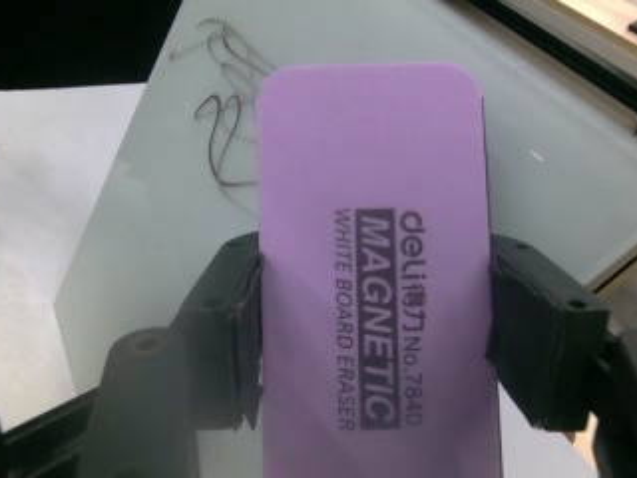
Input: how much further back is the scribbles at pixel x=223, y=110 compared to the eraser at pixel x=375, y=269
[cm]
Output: The extra depth of the scribbles at pixel x=223, y=110 over the eraser at pixel x=375, y=269 is 10.2 centimeters.
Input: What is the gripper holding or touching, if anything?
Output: The gripper is holding a purple whiteboard eraser between its dark jaws.
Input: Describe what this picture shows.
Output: A dark gripper holds a purple Deli magnetic whiteboard eraser over a pale, glossy board with dark squiggly marks on it.
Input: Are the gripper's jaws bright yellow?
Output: No, they are dark grey.
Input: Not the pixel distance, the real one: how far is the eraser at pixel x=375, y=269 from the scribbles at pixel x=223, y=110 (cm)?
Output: The vector from the eraser at pixel x=375, y=269 to the scribbles at pixel x=223, y=110 has a length of 13.0 centimeters.
